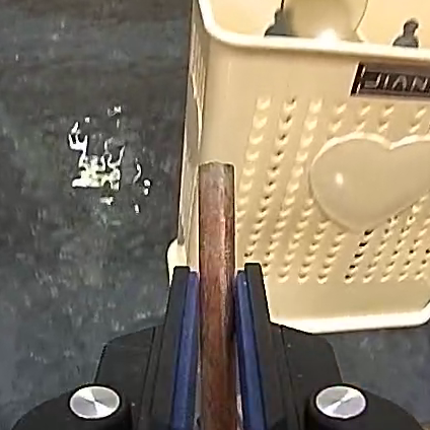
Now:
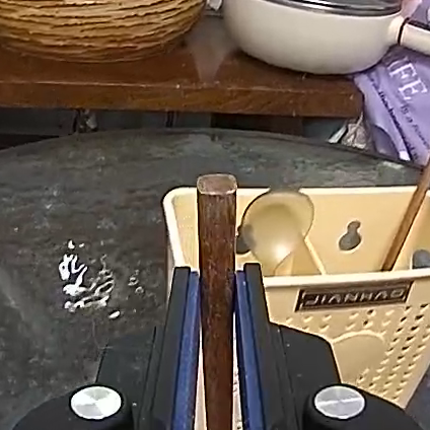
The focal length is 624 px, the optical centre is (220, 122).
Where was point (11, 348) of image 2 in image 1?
[1, 178]
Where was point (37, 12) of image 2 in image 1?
out of view
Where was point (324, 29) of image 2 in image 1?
out of view
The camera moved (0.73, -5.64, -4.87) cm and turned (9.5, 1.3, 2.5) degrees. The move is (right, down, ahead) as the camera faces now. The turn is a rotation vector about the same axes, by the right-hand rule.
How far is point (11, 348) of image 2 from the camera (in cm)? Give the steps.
In image 1: (1, 178)
Lens distortion: too large to triangulate
Depth ≈ 38.1 cm
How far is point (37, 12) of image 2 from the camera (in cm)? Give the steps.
In image 1: out of view, so can't triangulate
Depth ≈ 80.5 cm
